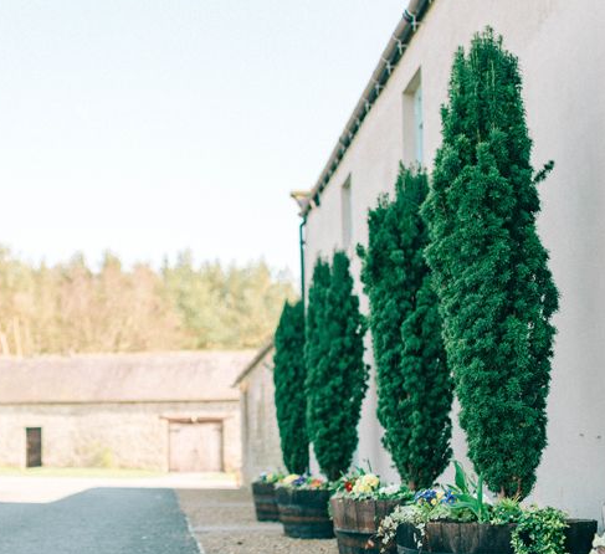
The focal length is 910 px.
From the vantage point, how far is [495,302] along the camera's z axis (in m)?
5.74

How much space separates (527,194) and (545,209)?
1.11m

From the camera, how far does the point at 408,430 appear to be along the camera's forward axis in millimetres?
7708

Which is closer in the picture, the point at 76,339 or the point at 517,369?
the point at 517,369

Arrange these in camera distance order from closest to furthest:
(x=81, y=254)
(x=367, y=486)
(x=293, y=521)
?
(x=367, y=486), (x=293, y=521), (x=81, y=254)

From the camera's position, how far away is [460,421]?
5.88 meters

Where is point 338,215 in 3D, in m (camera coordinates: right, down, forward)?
(0.59, -1.01, 15.27)

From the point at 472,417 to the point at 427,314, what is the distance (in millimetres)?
2044

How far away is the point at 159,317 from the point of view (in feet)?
174

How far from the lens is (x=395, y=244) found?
8023 mm

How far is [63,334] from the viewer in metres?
51.3

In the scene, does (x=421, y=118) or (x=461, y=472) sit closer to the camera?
(x=461, y=472)

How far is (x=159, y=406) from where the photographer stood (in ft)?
125

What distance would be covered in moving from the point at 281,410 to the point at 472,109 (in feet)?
29.8

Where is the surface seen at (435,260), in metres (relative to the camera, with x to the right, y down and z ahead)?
(0.89, -0.11, 6.21)

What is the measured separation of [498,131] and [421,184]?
2321 millimetres

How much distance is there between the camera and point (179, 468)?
37.8 meters

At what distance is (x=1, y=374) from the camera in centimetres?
4114

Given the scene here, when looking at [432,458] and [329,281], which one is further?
[329,281]

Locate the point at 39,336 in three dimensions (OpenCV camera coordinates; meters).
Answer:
(-15.07, 3.37, 51.54)

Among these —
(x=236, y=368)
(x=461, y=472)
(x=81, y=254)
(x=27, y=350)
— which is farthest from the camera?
(x=81, y=254)

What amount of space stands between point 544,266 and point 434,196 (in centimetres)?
86

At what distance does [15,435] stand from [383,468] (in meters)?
30.3
